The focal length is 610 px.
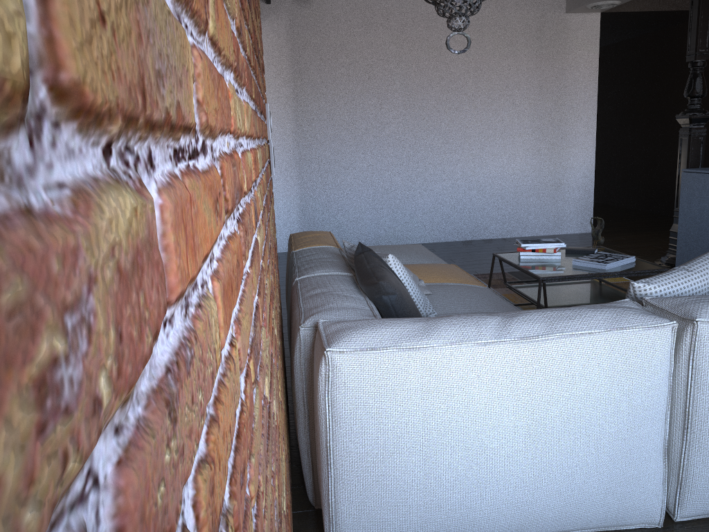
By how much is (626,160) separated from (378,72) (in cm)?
457

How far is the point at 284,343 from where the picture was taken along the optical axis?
12.2ft

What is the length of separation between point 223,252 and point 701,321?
1.70 metres

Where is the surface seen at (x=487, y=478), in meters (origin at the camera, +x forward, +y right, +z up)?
(1.70, 0.37, -0.58)

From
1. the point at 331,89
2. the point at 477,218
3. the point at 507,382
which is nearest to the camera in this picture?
the point at 507,382

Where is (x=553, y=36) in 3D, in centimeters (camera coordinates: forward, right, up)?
(667, 216, 254)

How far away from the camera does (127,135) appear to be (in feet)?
0.61

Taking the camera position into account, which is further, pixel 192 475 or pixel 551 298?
pixel 551 298

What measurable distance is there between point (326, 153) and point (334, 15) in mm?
1406

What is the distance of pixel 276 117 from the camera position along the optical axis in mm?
6498

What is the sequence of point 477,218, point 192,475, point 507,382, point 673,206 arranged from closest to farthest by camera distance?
point 192,475 → point 507,382 → point 477,218 → point 673,206

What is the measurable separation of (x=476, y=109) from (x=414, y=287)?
15.2 feet

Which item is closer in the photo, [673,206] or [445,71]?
[445,71]

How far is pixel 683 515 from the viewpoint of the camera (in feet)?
6.16

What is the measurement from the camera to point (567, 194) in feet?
23.1

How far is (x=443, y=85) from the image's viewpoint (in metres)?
6.64

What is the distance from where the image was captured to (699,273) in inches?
82.5

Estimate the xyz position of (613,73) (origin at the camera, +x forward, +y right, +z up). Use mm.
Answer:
(9256, 3909, 2967)

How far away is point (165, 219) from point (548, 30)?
725 centimetres

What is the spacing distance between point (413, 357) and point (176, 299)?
1460mm

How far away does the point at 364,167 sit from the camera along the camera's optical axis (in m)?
6.71

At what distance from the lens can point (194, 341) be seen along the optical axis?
26 cm
